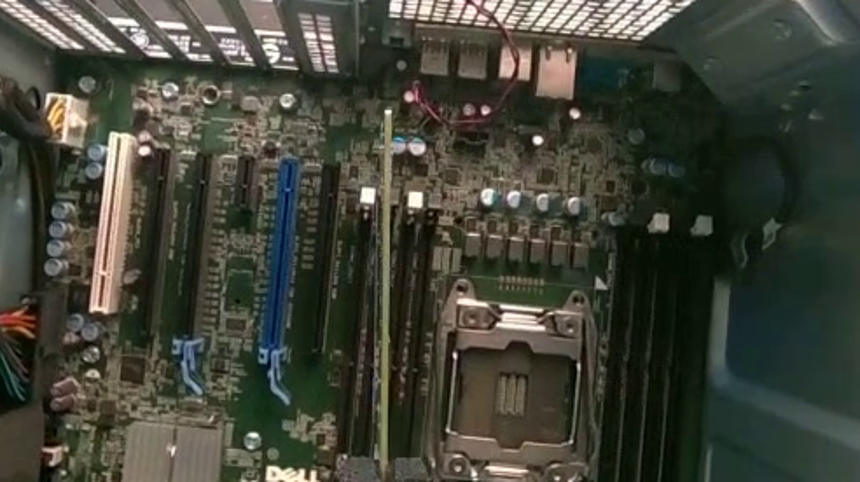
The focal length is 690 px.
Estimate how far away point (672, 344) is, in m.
0.326
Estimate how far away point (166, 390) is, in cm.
33.2
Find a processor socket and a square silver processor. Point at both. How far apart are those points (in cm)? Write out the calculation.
Processor socket: pixel (513, 393), depth: about 32.6 cm
Square silver processor: pixel (170, 463), depth: about 32.2 cm
Offset in the image plane: about 16.5 cm
Depth offset = 32.6 - 32.2 = 0.4 cm
Straight-line distance = sqrt(offset in the image plane^2 + depth offset^2) = sqrt(16.5^2 + 0.4^2) = 16.5 cm
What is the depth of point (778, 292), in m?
0.283
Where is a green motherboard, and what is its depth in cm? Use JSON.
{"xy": [217, 416], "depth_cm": 32.9}
